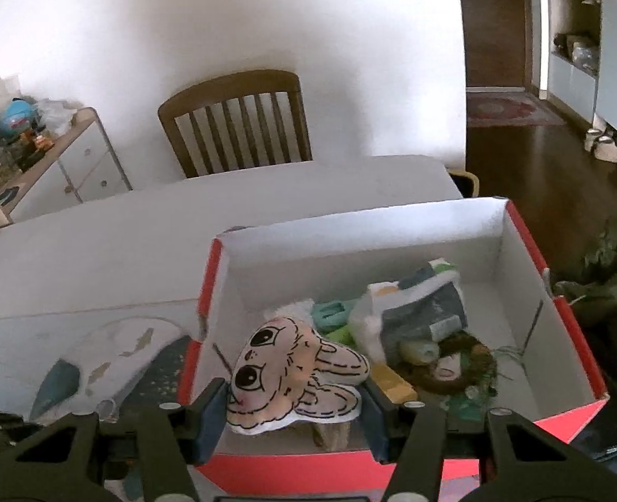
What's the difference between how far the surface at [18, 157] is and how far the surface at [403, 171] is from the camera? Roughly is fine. about 44 centimetres
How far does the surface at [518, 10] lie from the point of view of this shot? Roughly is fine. about 218 centimetres
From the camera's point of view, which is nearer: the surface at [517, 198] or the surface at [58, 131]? the surface at [58, 131]
